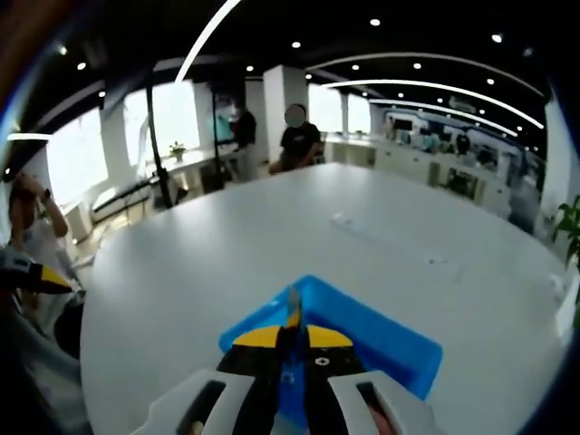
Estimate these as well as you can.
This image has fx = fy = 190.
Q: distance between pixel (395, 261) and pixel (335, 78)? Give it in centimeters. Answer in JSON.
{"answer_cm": 475.2}
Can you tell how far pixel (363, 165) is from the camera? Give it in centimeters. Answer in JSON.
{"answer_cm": 315.8}
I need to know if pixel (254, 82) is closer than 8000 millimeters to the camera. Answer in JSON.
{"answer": true}
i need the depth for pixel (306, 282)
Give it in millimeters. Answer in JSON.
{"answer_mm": 204}
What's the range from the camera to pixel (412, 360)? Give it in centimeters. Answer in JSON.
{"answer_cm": 12.9}
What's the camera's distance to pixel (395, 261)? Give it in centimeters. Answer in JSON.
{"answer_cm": 29.4}
